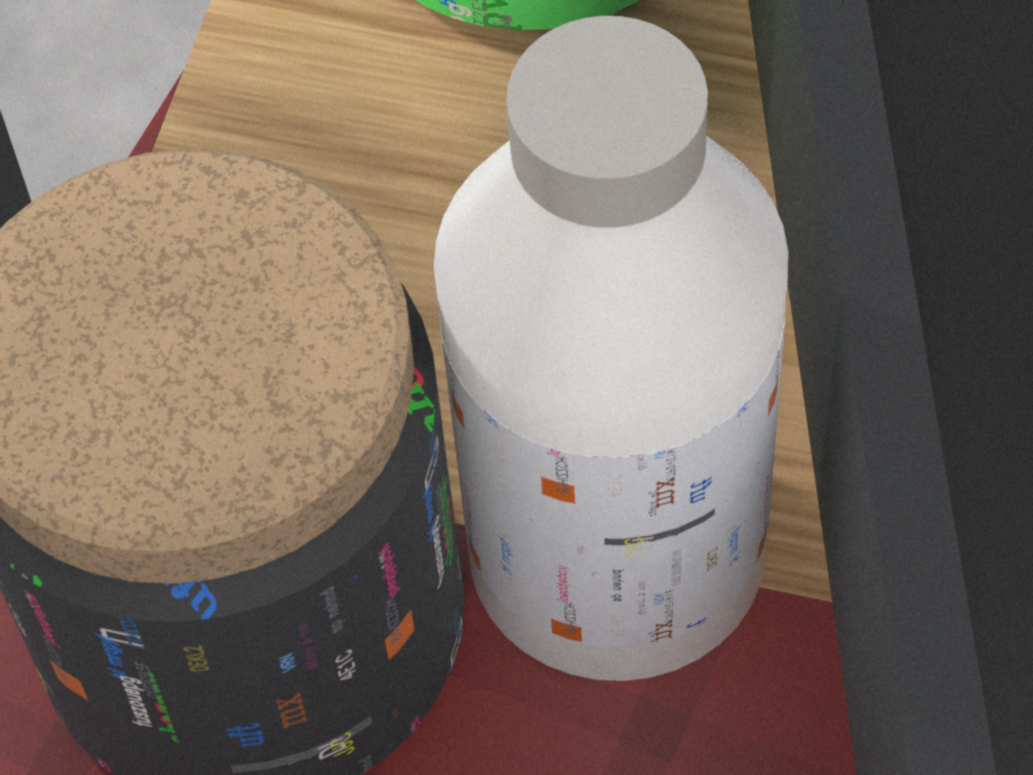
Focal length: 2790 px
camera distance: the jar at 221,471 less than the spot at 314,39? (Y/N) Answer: Y
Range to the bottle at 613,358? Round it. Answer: 44 cm
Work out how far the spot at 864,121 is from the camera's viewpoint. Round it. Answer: 50 cm
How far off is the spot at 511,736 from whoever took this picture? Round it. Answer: 52 cm
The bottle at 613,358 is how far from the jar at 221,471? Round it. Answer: 6 cm
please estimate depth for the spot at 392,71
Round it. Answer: 60 cm
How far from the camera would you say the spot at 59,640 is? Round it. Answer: 46 cm
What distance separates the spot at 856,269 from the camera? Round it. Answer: 48 cm
